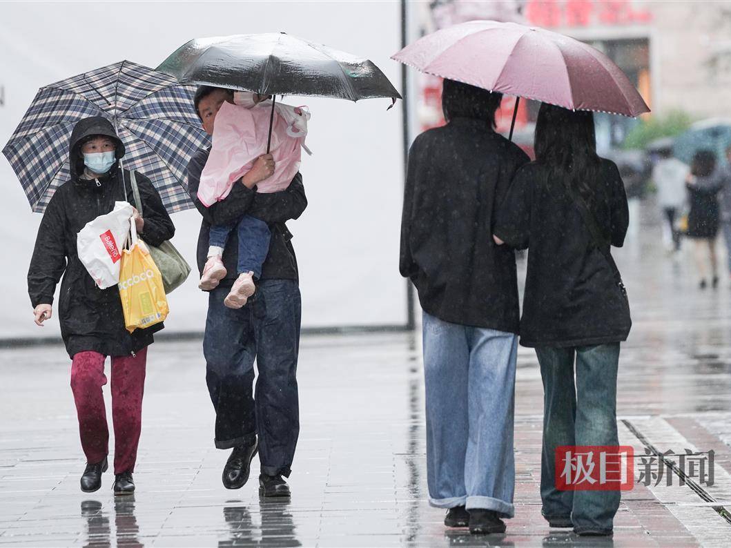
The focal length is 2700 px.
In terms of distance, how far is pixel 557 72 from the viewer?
401 inches

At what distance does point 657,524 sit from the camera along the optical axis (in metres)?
11.2

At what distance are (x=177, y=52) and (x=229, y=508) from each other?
2030mm

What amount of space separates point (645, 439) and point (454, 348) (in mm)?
4671

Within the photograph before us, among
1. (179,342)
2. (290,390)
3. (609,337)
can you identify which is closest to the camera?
(609,337)

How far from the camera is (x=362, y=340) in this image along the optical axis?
26719 mm

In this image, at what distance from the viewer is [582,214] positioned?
10.3 metres

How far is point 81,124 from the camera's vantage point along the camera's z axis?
12309 millimetres

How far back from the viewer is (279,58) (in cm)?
1153

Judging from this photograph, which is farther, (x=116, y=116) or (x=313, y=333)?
(x=313, y=333)

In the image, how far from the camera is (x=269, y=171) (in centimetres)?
1190

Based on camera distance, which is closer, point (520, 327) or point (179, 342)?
point (520, 327)

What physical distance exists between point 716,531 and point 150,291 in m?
2.93

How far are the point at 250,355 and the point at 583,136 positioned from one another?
2.51 m

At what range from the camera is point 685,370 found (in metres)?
21.5

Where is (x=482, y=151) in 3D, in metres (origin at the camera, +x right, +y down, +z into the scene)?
(0.46, -0.48, 10.55)

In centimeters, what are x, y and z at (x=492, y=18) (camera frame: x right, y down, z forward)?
(151, -304, 3210)

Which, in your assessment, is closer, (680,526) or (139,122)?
(680,526)

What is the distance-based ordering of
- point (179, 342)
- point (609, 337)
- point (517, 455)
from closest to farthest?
1. point (609, 337)
2. point (517, 455)
3. point (179, 342)

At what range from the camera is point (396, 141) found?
27.2 metres

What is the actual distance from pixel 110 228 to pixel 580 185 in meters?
2.80

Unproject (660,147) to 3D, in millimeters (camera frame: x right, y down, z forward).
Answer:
(8504, -3655, 77958)

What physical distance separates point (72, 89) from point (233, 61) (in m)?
1.80
